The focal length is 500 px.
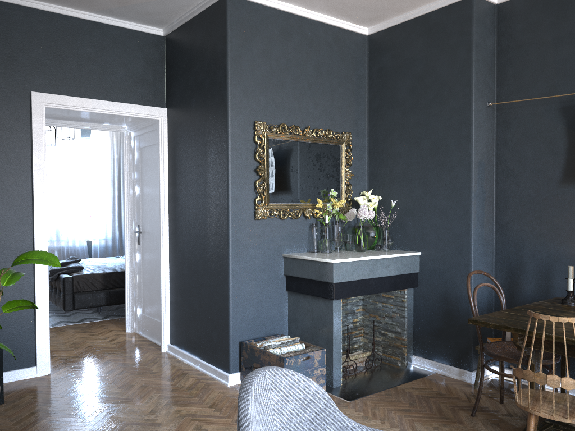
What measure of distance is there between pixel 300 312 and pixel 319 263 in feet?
1.67

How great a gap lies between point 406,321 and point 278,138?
1872mm

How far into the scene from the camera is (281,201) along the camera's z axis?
13.3 ft

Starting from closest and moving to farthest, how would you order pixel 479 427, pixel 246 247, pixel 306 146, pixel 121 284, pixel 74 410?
pixel 479 427, pixel 74 410, pixel 246 247, pixel 306 146, pixel 121 284

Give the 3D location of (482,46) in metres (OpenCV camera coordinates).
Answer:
(1.50, -1.36, 3.83)

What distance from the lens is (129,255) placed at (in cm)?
540

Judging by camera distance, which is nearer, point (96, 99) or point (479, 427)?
point (479, 427)

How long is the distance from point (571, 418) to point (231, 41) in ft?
10.5

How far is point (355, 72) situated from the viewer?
179 inches

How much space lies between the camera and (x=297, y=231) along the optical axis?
418cm

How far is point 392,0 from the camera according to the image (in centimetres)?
398

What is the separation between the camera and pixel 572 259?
11.6 feet

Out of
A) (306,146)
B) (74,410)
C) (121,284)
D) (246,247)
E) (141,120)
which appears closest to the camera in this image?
(74,410)

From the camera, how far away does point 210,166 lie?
157 inches

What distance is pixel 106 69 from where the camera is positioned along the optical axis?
4310 mm

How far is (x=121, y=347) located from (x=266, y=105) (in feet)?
8.98

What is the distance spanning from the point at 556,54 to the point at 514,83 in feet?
1.12

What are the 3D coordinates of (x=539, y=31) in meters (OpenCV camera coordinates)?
(1.86, -1.41, 3.67)

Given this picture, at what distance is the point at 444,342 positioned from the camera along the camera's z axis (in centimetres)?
403

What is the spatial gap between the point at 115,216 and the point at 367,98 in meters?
5.79

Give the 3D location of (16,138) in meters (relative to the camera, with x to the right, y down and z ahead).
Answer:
(-2.12, -0.67, 3.90)

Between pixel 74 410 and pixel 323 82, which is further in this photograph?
pixel 323 82

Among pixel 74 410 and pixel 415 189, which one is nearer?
pixel 74 410
